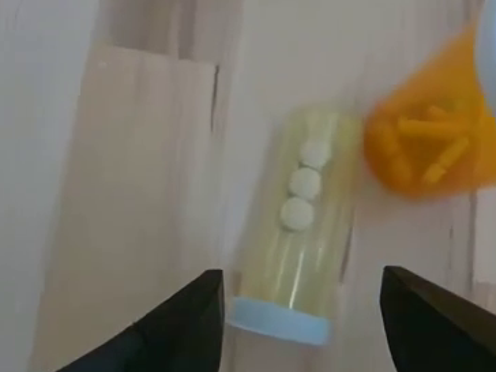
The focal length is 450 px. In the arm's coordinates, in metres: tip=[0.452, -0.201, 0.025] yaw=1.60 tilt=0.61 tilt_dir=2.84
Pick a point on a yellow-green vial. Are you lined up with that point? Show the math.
Yellow-green vial: at (299, 224)
Where the gripper would land if it went straight down: (279, 292)
Error right in the image ≈ 0.007 m
Error up in the image ≈ 0.020 m
Image right, in the arm's axes = (cos(yaw), sin(yaw)) = (cos(1.60), sin(1.60)) = (-0.029, 1.000)
Image up, in the arm's axes = (-sin(yaw), cos(yaw)) = (-1.000, -0.029)
Move = error right * image right + error up * image up = 0.007 * (-0.029, 1.000) + 0.020 * (-1.000, -0.029) = (-0.020, 0.006) m
New position = tip + move = (0.452, -0.201) + (-0.020, 0.006) = (0.432, -0.195) m
Distance to move = sqrt((-0.020)^2 + 0.006^2) = 0.021 m
Lined up (within 0.02 m)? 0.021 >= 0.02, so no
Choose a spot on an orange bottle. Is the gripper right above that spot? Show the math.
Orange bottle: at (459, 136)
Where the gripper would land if it went straight down: (279, 292)
Error right in the image ≈ 0.029 m
Error up in the image ≈ 0.032 m
Image right, in the arm's axes = (cos(yaw), sin(yaw)) = (cos(1.60), sin(1.60)) = (-0.029, 1.000)
Image up, in the arm's axes = (-sin(yaw), cos(yaw)) = (-1.000, -0.029)
Move = error right * image right + error up * image up = 0.029 * (-0.029, 1.000) + 0.032 * (-1.000, -0.029) = (-0.033, 0.028) m
New position = tip + move = (0.452, -0.201) + (-0.033, 0.028) = (0.419, -0.173) m
Distance to move = sqrt((-0.033)^2 + 0.028^2) = 0.043 m
Lined up (within 0.02 m)? 0.043 >= 0.02, so no
